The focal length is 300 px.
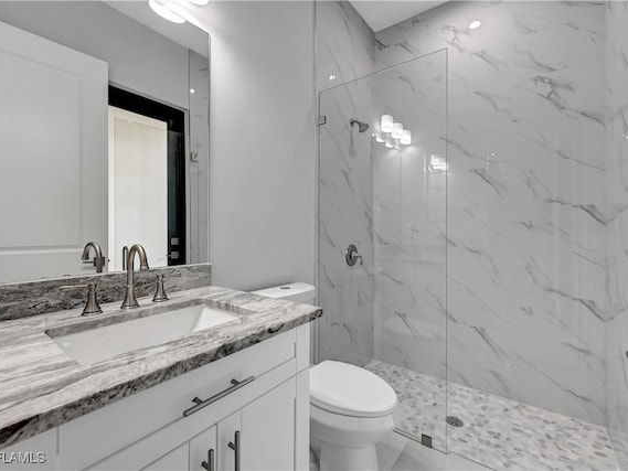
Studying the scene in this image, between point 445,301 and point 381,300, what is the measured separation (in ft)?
1.31

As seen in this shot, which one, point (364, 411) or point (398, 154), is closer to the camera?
point (364, 411)

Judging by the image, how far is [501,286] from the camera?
1.98 meters

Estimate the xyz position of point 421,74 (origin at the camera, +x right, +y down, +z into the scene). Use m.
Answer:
(0.62, -0.93, 1.72)

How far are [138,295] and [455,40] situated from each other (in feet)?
8.27

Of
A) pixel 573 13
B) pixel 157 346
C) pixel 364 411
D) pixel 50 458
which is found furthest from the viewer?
pixel 573 13

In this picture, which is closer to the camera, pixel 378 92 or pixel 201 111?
pixel 201 111

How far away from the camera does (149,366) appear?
0.59 m

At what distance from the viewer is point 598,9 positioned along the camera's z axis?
1.68 meters

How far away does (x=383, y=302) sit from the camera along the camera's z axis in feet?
6.60

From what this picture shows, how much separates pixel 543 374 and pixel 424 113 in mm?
1774

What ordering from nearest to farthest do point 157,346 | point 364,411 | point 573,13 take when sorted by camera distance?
point 157,346, point 364,411, point 573,13

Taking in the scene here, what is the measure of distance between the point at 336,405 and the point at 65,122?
4.50 ft

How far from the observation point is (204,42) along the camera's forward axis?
1336mm

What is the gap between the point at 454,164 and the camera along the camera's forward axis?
2111mm

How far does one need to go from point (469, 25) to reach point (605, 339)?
2.17 meters

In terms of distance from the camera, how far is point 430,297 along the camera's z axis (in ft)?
6.08

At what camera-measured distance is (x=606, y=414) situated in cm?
168

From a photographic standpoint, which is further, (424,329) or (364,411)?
(424,329)

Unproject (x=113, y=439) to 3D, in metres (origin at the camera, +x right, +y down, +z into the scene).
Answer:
(-0.35, 0.36, 0.54)

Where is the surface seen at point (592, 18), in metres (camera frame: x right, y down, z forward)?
(1.61, -1.26, 1.70)

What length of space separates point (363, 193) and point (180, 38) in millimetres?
1275

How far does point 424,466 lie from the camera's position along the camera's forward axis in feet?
4.68
